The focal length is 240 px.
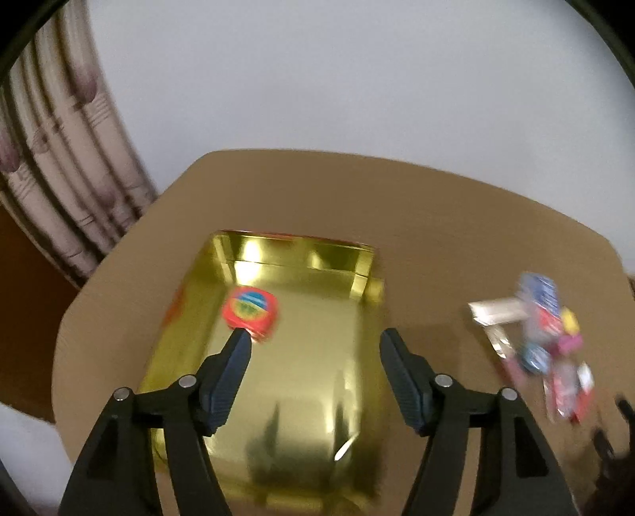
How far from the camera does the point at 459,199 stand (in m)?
0.369

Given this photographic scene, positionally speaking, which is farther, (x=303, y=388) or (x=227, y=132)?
(x=227, y=132)

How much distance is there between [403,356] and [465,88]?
19.30 inches

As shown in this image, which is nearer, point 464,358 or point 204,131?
point 464,358

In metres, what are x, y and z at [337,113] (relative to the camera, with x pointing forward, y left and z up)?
(0.421, -0.046, 0.315)

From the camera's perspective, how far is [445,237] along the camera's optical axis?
313 mm

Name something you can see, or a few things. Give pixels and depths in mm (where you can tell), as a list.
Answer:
- small red square tin (251, 310): 219 mm
- curtain (59, 158)
- open gold tin box (353, 381): 200 mm

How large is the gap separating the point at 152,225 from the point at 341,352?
1.129 ft

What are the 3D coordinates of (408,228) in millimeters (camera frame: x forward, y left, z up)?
(324, -131, 59)

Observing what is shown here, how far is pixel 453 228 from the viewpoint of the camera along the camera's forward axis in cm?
32.4

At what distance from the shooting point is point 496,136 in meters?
0.341

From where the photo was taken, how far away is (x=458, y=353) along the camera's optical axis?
0.213 m

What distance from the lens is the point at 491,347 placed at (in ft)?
0.695

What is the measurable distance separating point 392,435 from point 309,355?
0.107 metres

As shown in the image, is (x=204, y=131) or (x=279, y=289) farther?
(x=204, y=131)

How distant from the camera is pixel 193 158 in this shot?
0.580 meters

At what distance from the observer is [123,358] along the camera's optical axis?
0.190 meters

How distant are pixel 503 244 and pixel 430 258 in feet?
0.501
